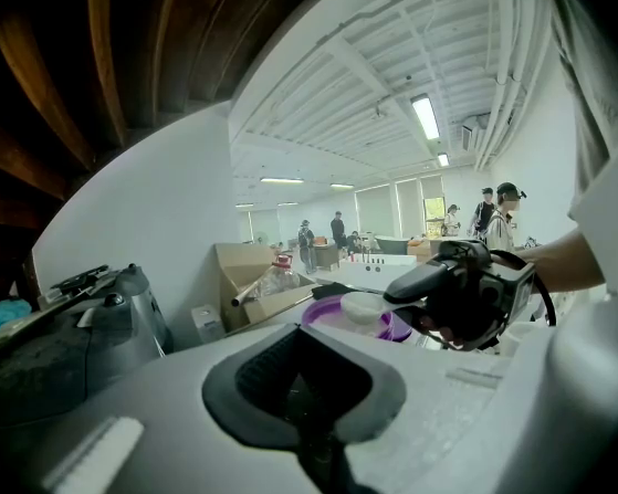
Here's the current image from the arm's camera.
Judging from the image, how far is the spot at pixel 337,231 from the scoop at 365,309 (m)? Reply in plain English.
Around 4.61 m, point to point.
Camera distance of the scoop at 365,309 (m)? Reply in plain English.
Approximately 0.15 m.
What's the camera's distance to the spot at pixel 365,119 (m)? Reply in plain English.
It's 1.95 m away.
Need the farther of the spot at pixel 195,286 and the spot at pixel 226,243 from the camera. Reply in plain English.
The spot at pixel 226,243, by depth.
